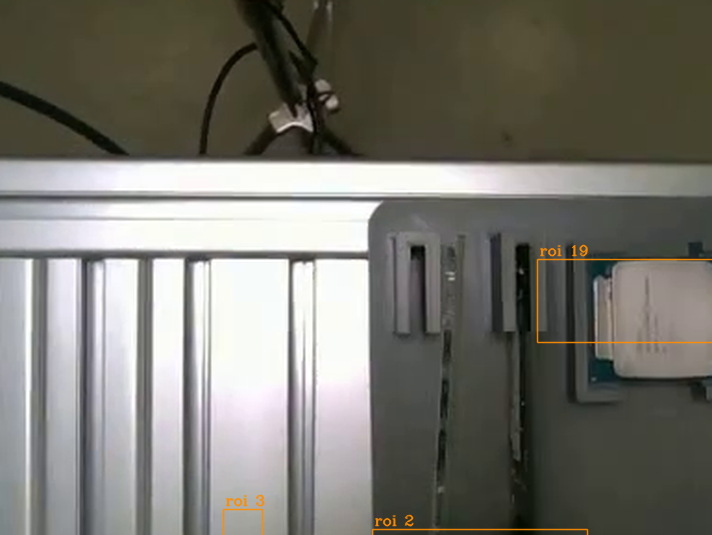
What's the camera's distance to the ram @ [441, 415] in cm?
~26.4 centimetres.
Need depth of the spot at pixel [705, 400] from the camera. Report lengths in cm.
~26.3 centimetres.
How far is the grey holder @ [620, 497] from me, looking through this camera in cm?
~26.1 centimetres.
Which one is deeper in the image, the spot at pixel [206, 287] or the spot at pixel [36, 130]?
The spot at pixel [36, 130].
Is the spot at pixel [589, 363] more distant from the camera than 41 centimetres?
No.
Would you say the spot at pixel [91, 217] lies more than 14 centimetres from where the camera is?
Yes.
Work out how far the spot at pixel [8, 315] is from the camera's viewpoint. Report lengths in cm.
~27.9 centimetres.
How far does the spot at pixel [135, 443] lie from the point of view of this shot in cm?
~27.5 centimetres.
